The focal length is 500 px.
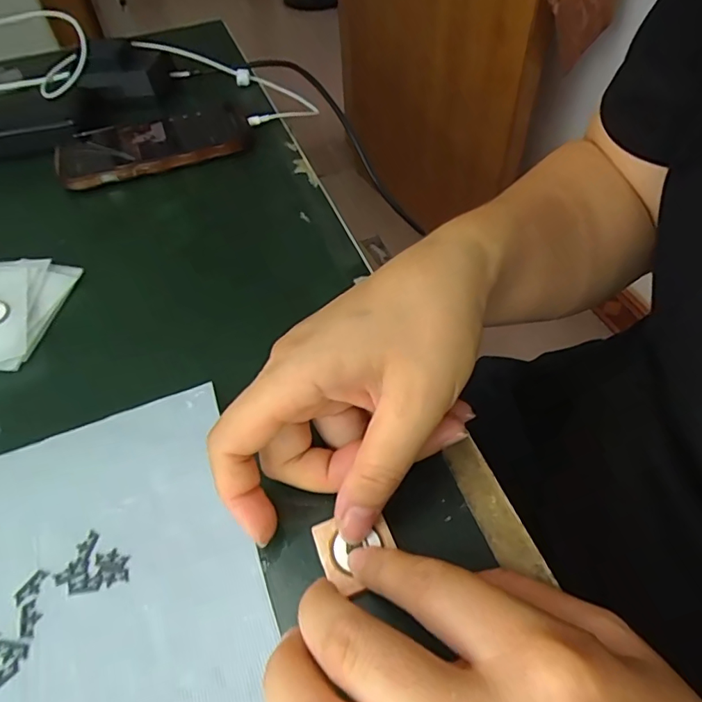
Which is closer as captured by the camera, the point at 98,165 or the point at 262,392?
the point at 262,392

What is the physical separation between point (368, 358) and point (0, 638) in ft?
0.568

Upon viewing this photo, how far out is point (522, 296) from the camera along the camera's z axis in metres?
0.245

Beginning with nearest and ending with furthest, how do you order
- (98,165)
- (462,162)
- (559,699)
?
(559,699)
(98,165)
(462,162)

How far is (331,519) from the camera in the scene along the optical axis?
0.669 ft

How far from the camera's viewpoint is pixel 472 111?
1.107 m

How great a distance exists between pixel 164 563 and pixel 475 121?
1.153 metres

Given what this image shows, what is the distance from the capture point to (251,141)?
1.350 feet

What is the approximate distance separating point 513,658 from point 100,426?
8.12 inches

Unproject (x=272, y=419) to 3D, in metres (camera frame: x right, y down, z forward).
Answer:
(-0.029, 0.025, 0.184)

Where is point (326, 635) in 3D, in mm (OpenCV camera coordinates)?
(-7, 76, 133)

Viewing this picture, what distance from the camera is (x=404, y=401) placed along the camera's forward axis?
0.180 m

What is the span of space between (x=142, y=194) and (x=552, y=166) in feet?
0.952

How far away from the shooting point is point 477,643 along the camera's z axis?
0.127m

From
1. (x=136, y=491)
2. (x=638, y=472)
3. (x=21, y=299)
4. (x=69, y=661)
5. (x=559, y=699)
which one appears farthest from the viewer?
(x=21, y=299)

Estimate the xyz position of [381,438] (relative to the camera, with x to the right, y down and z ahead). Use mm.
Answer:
(11, 32, 183)

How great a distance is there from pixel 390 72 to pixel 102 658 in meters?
1.209

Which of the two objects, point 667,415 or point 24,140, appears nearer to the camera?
point 667,415

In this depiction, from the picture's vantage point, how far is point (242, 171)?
15.40 inches

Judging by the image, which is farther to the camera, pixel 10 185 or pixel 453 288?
pixel 10 185

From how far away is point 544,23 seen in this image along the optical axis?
88.1 centimetres

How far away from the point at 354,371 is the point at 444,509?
0.252ft

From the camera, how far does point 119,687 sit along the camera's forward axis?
0.175 meters
